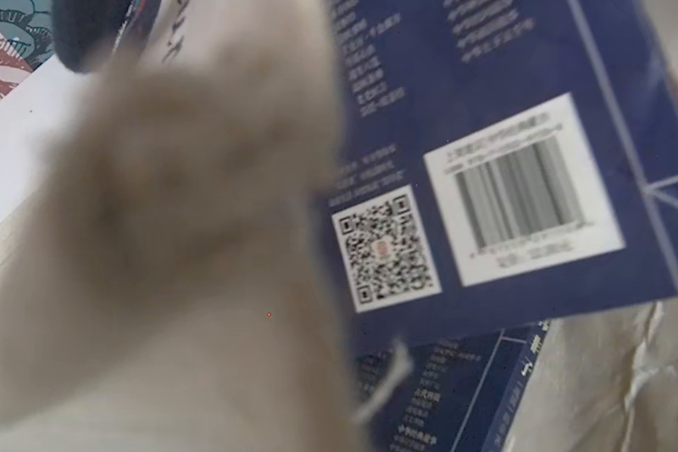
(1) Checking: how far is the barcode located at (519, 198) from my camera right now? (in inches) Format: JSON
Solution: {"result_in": 4.6}
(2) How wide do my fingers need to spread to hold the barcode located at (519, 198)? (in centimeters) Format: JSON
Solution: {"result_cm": 2.1}
